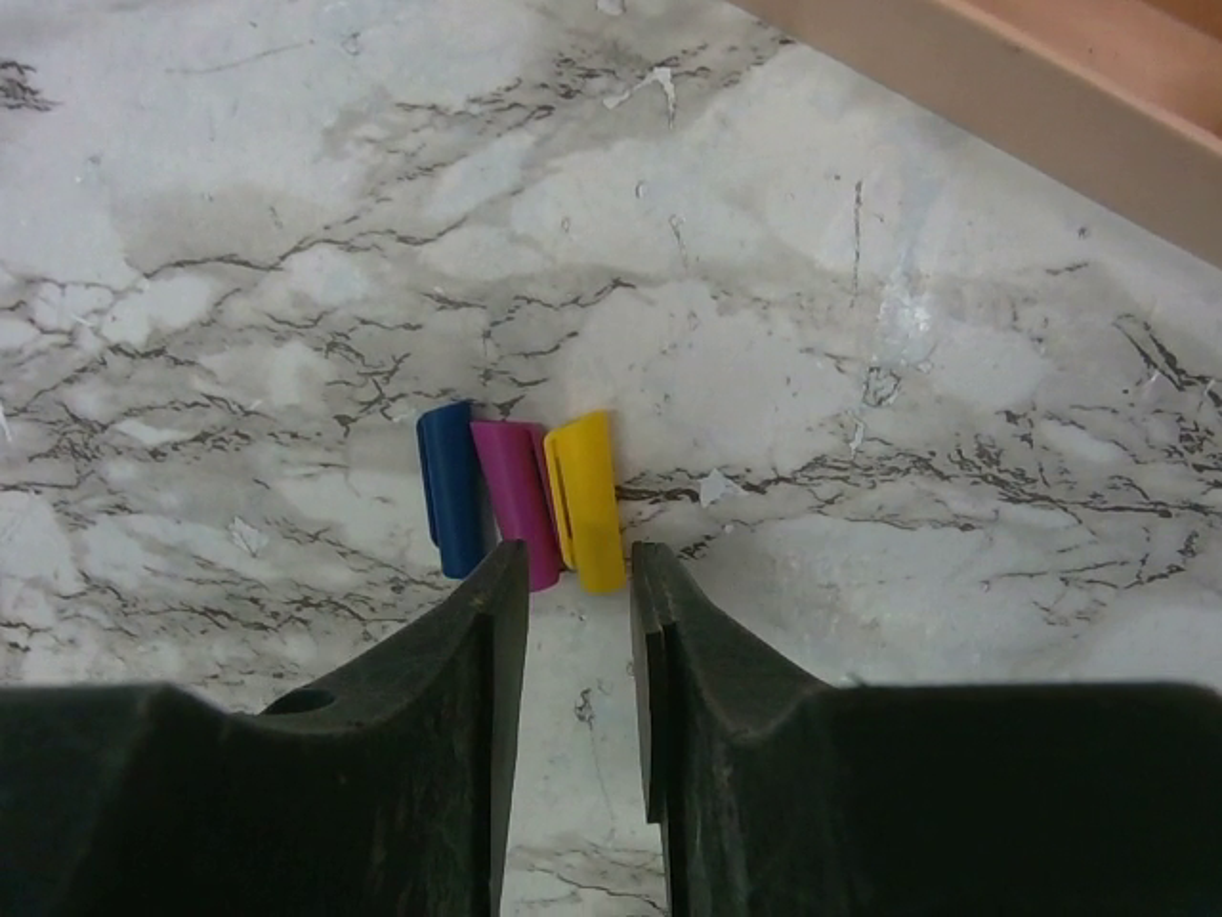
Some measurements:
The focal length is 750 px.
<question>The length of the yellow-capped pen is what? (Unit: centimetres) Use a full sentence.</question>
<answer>End to end, the yellow-capped pen spans about 4.0 cm.</answer>
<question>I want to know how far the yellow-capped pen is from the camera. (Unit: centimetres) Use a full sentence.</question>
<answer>From where the picture was taken, the yellow-capped pen is about 16.9 cm away.</answer>
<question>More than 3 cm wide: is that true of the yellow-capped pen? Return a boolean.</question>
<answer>False</answer>
